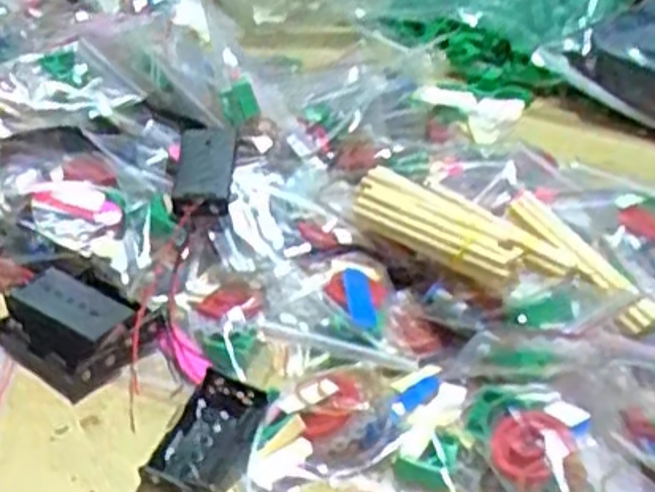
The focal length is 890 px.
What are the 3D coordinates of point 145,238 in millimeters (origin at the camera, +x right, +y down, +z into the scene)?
(-99, -4, 478)

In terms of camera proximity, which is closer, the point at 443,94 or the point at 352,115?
the point at 352,115

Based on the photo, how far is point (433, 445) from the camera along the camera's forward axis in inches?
15.77

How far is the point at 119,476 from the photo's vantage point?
371 millimetres

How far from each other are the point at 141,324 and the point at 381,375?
0.400 feet

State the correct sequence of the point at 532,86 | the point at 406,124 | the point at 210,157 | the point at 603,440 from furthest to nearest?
the point at 532,86
the point at 406,124
the point at 210,157
the point at 603,440

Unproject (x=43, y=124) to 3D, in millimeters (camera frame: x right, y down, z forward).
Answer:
(-167, -71, 520)

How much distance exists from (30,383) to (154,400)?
59 mm

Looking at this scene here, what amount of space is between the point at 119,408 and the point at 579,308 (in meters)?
0.226

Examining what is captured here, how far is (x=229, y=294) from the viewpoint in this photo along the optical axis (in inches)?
18.33

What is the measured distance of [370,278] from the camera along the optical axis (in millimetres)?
482

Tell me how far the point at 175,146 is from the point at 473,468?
0.859ft

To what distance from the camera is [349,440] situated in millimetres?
391

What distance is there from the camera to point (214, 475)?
36.9 cm

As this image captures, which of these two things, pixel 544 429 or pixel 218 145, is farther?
pixel 218 145

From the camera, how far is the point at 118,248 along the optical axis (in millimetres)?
482

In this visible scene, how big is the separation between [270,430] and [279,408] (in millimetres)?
12

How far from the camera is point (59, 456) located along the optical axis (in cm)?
37.5

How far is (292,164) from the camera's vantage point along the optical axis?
0.551 metres

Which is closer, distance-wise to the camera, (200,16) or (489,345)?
(489,345)

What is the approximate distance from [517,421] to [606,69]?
0.488 meters

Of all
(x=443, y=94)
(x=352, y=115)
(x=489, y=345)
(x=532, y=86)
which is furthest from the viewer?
(x=532, y=86)

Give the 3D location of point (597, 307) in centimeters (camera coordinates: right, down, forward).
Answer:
(13.0, 3.1, 44.6)
